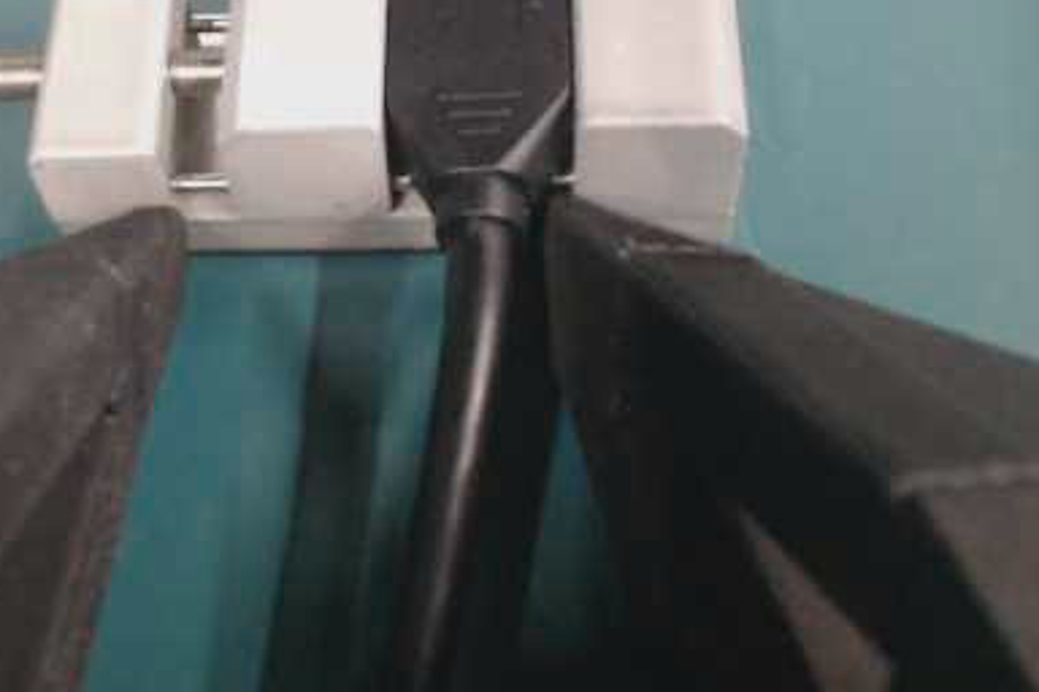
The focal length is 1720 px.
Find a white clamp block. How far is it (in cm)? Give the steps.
Position in the image: (661, 109)
Edges: (579, 76), (744, 74)
Size in pixels = sqrt((744 - 579)**2 + (76 - 74)**2) = 165 px
Real size ~ 1.5 cm
Distance from the camera = focal length * real size / size in pixels = 1720 * 1.5 / 165 = 15.6 cm
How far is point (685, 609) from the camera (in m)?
0.125
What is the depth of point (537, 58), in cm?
15.9
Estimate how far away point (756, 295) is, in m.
0.115
